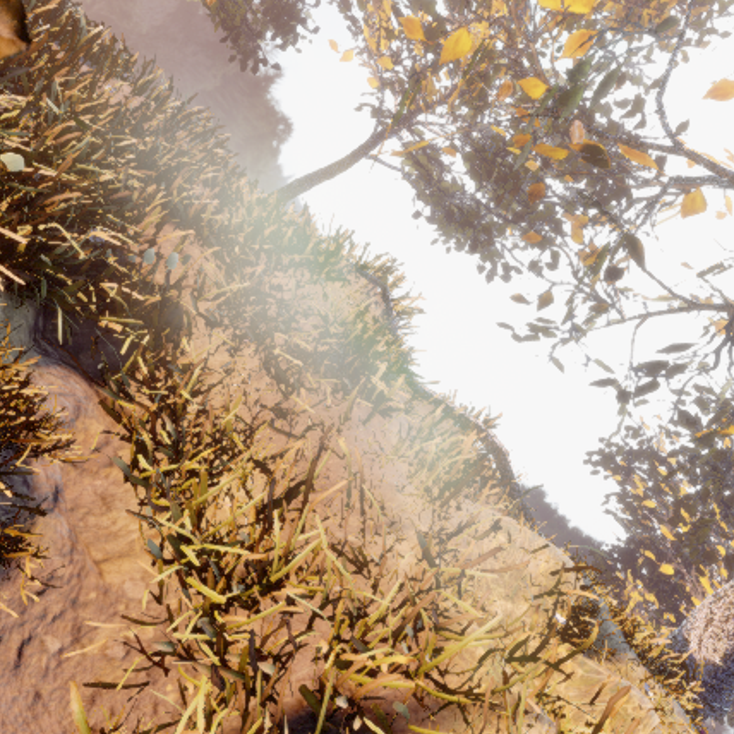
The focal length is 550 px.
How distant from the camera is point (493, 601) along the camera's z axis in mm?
8545

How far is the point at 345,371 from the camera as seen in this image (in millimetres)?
10569

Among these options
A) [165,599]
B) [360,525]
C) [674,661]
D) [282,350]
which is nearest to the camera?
[165,599]

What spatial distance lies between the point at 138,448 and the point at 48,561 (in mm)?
1636

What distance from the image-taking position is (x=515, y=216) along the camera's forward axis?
29.3 m

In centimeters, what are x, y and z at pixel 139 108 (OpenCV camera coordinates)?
(-511, -585, 1197)

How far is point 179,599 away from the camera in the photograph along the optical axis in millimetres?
6268

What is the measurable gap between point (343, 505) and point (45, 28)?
35.7ft

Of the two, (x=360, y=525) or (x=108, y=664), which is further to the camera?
(x=360, y=525)

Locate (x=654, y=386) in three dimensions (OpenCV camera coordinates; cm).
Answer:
(917, 56, 1730)

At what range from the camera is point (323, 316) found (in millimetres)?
10800

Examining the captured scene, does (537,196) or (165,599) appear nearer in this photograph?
(165,599)

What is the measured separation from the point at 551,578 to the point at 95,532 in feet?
23.1

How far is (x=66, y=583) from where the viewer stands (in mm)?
5688

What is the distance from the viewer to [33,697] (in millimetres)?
5152

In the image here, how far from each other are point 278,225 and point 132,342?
4603mm

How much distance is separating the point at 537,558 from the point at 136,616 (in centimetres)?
634

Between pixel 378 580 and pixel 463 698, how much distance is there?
4.55 feet

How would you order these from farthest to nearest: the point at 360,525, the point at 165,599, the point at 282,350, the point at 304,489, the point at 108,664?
the point at 282,350 > the point at 360,525 > the point at 304,489 > the point at 165,599 > the point at 108,664

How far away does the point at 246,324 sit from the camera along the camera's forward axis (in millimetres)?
10377

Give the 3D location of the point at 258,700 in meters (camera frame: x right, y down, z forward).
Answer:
(-0.95, 2.92, 5.34)

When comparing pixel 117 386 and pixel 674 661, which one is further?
pixel 674 661

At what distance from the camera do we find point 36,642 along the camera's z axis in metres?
5.34
